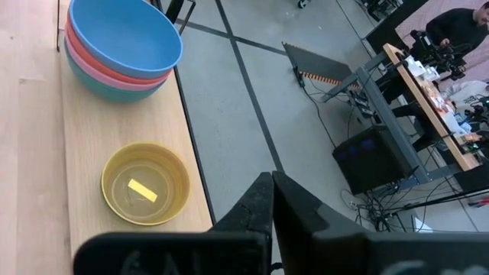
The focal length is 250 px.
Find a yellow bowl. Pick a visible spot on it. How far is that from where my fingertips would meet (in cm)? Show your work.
Where the fingertips would meet: pixel (269, 180), depth ≈ 10.9 cm
Yellow bowl: pixel (146, 183), depth ≈ 38.4 cm
Ahead = object depth − fingertip depth = 38.4 − 10.9 = 27.5 cm
Right of the fingertips ≈ -16.6 cm
Down from the fingertips ≈ 5.2 cm
Distance = √(ahead² + right² + down²) = √(27.5² + (-16.6)² + 5.2²) = 32.5 cm
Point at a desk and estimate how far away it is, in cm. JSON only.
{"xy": [432, 109], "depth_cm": 189.1}
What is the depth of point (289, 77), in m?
2.527
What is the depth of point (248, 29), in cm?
253.2
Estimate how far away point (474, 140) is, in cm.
198.1
